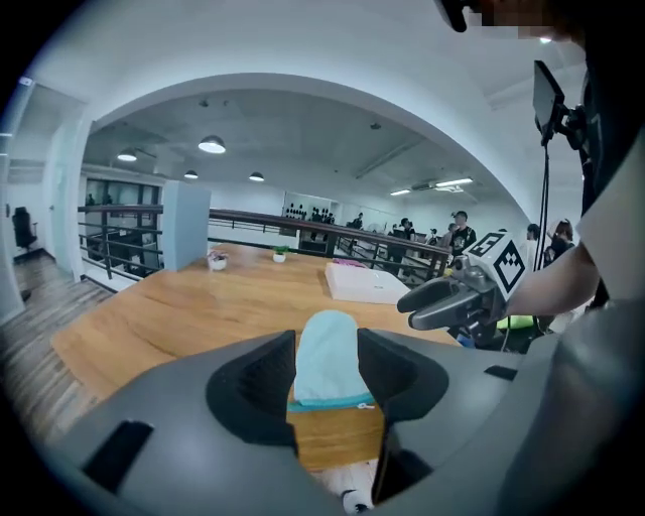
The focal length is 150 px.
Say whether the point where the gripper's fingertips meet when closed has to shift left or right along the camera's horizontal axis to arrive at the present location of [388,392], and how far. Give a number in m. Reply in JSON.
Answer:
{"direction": "right", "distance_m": 0.026}

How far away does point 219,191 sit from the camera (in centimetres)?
539.3

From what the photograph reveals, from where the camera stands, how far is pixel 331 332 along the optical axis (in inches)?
10.95

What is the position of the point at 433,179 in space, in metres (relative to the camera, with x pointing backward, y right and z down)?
(-4.176, 3.739, -2.602)

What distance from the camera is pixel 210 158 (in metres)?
4.664

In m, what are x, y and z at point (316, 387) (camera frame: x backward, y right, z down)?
(-0.190, -0.010, 0.200)

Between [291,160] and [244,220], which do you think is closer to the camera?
[244,220]

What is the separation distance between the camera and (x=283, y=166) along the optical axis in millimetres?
5309

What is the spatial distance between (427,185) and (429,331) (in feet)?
17.095

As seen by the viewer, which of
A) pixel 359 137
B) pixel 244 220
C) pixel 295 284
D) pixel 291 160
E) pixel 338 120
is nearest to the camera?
pixel 295 284

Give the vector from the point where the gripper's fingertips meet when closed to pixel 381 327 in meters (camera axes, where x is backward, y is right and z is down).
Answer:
(-0.287, 0.158, 0.149)

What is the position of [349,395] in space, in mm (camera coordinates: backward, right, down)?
(-185, 40, 215)

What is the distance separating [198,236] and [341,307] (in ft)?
2.137

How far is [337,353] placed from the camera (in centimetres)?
25.7

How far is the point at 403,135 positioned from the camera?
275.7 cm

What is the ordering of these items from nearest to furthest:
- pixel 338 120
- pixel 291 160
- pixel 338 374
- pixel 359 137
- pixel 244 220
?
pixel 338 374 → pixel 244 220 → pixel 338 120 → pixel 359 137 → pixel 291 160

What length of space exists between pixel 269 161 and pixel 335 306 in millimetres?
6382

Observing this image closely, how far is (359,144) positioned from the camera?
3.666 metres

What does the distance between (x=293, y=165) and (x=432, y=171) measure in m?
4.870

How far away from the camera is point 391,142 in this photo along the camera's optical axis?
3.181 meters

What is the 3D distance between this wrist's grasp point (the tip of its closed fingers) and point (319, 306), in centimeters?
35.5

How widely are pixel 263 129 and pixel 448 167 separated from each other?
5.301m

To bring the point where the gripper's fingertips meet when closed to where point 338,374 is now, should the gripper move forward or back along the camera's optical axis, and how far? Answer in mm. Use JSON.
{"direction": "forward", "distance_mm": 112}

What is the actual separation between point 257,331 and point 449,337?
1.810 ft

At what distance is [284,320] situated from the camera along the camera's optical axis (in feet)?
1.165

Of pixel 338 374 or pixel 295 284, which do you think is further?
pixel 295 284

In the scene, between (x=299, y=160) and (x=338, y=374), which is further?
(x=299, y=160)
